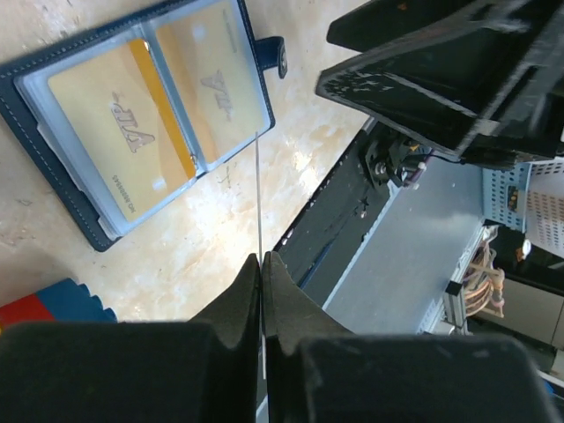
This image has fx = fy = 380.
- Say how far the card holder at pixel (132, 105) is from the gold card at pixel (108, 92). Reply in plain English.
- The distance is about 1.4 centimetres.
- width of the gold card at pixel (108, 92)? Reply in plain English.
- I'd estimate 5.2 centimetres.
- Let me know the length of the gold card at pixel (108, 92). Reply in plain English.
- Around 8.4 centimetres, longest side.
